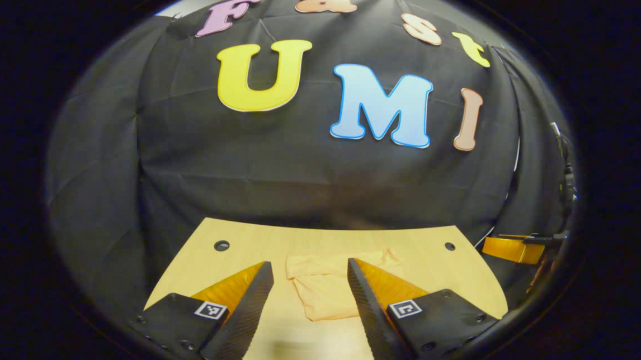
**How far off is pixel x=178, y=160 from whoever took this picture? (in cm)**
Somewhere near 57.3 cm.

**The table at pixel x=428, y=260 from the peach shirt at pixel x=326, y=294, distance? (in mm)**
The distance is about 409 mm.

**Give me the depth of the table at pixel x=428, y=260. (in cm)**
53.1 cm or so.

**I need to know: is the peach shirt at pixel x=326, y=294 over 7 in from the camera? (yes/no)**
yes

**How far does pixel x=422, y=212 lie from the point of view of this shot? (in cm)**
It's 76.1 cm away.

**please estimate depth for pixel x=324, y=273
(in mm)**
Pixel x=324, y=273 sits about 557 mm away.

